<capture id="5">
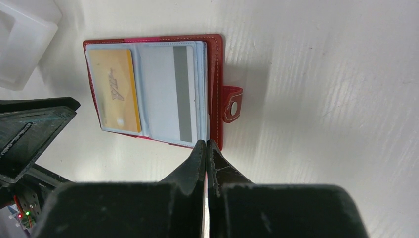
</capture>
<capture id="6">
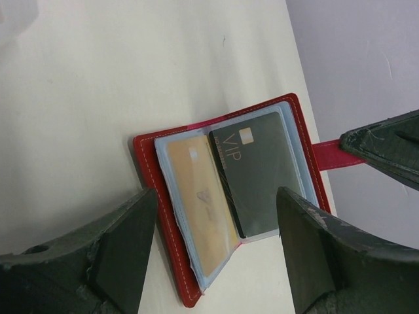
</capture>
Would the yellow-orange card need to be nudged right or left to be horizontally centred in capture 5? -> Right
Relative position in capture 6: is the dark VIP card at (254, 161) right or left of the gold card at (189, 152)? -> Right
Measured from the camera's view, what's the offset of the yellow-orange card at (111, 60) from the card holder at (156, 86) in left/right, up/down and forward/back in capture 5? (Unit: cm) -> 4.8 centimeters to the left, 2.8 centimeters up, 1.4 centimeters forward
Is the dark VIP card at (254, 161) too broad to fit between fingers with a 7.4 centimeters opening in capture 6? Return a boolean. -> False
